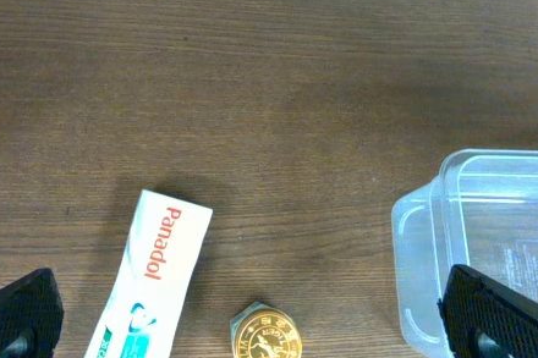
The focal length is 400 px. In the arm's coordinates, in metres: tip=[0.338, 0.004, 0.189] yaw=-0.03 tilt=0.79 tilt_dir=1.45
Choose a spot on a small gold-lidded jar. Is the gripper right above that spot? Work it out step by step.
Small gold-lidded jar: pixel (263, 330)
Spot straight below the gripper: (228, 286)
Error right in the image ≈ 0.020 m
Error up in the image ≈ -0.024 m
Image right, in the arm's axes = (cos(yaw), sin(yaw)) = (cos(-0.03), sin(-0.03)) = (1.000, -0.030)
Image up, in the arm's axes = (-sin(yaw), cos(yaw)) = (0.030, 1.000)
Move = error right × image right + error up × image up = 0.020 × (1.000, -0.030) + (-0.024) × (0.030, 1.000) = (0.019, -0.025) m
Target = tip + move = (0.338, 0.004) + (0.019, -0.025) = (0.357, -0.021) m
Distance to move = √(0.019² + (-0.025)²) = 0.031 m
Lined up (within 0.02 m)? 0.031 ≥ 0.02, so no
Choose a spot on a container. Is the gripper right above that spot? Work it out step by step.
Container: pixel (530, 215)
Spot straight below the gripper: (228, 286)
Error right in the image ≈ 0.245 m
Error up in the image ≈ 0.056 m
Image right, in the arm's axes = (cos(yaw), sin(yaw)) = (cos(-0.03), sin(-0.03)) = (1.000, -0.030)
Image up, in the arm's axes = (-sin(yaw), cos(yaw)) = (0.030, 1.000)
Move = error right × image right + error up × image up = 0.245 × (1.000, -0.030) + 0.056 × (0.030, 1.000) = (0.247, 0.049) m
Target = tip + move = (0.338, 0.004) + (0.247, 0.049) = (0.585, 0.053) m
Distance to move = √(0.247² + 0.049²) = 0.252 m
Lined up (within 0.02 m)? 0.252 ≥ 0.02, so no
